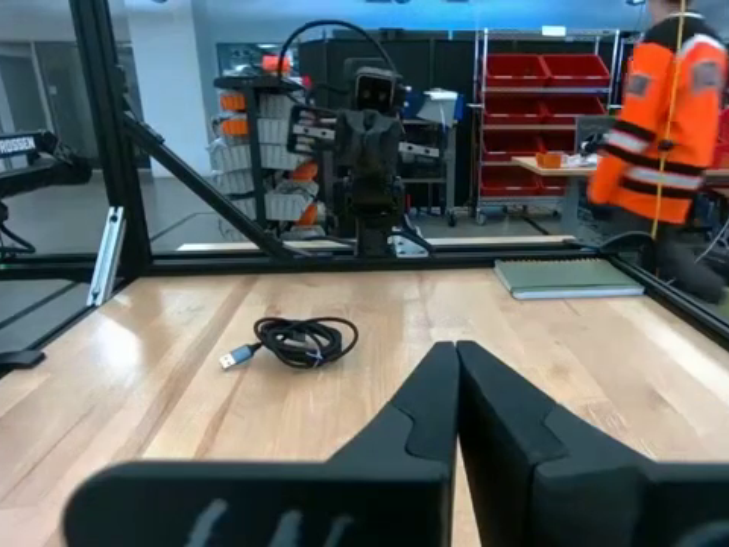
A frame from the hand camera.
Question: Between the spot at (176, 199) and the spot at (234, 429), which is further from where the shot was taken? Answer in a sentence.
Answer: Comparing how far the spot at (234, 429) and the spot at (176, 199) are from the camera, the farther is the spot at (176, 199).

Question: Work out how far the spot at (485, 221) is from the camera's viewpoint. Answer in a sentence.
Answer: The spot at (485, 221) has a depth from the camera of 431 cm.

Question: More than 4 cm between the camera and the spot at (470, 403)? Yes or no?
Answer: yes

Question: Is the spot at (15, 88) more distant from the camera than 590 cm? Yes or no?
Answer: no

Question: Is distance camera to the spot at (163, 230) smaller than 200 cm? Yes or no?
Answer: no

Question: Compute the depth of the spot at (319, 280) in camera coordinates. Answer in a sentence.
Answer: The distance from the camera to the spot at (319, 280) comes out to 72 cm.

